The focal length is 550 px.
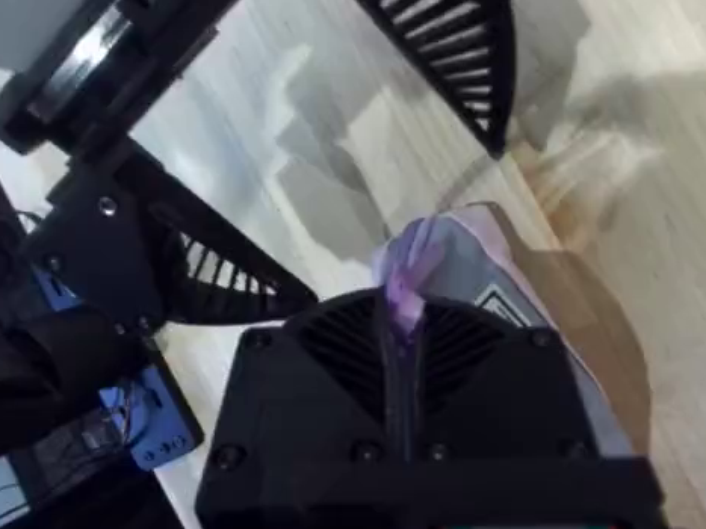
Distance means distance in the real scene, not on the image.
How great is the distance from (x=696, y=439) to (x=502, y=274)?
5.35 inches

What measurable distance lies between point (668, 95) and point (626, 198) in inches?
1.85

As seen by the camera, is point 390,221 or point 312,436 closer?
point 312,436

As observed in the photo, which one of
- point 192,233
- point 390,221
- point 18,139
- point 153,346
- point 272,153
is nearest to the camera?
point 18,139

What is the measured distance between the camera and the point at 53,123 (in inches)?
6.34

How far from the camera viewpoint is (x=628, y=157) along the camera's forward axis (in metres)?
0.24

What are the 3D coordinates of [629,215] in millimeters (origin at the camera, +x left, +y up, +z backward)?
(-127, 23, -245)

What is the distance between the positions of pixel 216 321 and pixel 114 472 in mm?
1455

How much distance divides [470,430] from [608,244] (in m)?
0.15

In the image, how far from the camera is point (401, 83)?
28.5 cm

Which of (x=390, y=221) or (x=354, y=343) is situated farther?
(x=390, y=221)

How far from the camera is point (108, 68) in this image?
153 millimetres

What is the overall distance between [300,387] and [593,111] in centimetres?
18.5

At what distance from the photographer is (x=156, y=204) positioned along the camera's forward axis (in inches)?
7.58

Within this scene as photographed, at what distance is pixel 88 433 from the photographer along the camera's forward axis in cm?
210.6

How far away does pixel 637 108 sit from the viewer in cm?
23.5

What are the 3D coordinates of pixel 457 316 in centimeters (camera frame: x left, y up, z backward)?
(-3.4, -1.7, -18.0)

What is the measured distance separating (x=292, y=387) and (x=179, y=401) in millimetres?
285

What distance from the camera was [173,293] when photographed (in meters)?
0.21

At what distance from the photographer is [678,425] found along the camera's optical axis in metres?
0.25

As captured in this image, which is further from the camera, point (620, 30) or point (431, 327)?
point (620, 30)

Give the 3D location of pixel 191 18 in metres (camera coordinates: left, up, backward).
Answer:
(0.041, 0.063, -0.145)

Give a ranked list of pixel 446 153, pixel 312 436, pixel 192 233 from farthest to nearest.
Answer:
pixel 446 153
pixel 192 233
pixel 312 436
